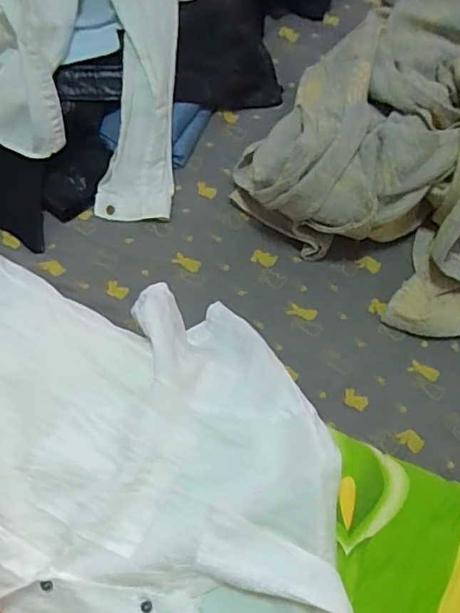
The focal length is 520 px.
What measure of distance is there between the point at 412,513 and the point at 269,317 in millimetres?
325

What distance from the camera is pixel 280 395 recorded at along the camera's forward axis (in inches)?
22.71

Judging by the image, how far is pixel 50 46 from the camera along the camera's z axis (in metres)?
0.789

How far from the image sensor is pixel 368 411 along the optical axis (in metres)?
0.673

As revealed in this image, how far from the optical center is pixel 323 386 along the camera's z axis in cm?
68.5

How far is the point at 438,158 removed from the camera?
71.0 cm

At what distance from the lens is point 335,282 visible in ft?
2.529

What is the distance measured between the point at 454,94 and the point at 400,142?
7.68 inches

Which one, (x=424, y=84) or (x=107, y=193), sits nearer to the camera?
(x=424, y=84)

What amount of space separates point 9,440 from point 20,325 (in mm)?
134

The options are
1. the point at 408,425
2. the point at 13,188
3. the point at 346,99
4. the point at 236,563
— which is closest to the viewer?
the point at 236,563

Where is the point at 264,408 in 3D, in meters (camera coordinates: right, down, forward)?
(0.039, 0.114, 0.567)

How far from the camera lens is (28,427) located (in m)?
0.540

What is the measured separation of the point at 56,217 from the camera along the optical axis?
83.8 cm

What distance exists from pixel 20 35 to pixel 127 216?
0.859 feet

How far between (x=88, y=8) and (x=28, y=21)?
12.3 cm

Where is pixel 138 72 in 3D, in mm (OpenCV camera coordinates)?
(-135, -340, 827)

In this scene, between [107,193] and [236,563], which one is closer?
[236,563]

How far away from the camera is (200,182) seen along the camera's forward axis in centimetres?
85.2

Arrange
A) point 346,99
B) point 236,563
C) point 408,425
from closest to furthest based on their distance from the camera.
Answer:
1. point 236,563
2. point 408,425
3. point 346,99

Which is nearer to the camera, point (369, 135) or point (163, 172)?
point (369, 135)

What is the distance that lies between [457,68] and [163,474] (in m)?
0.715

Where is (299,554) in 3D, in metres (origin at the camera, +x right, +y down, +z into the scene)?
(0.066, 0.236, 0.469)
